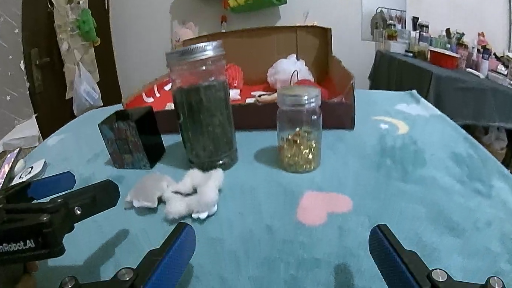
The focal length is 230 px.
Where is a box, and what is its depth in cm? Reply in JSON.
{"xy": [130, 133], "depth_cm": 21.6}
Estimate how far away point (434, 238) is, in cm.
13.9
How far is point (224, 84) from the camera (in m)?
0.203
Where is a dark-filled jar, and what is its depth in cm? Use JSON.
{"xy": [196, 68], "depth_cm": 17.5}
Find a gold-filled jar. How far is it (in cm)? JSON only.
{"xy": [300, 115], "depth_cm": 19.7}
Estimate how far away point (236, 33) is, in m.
0.463
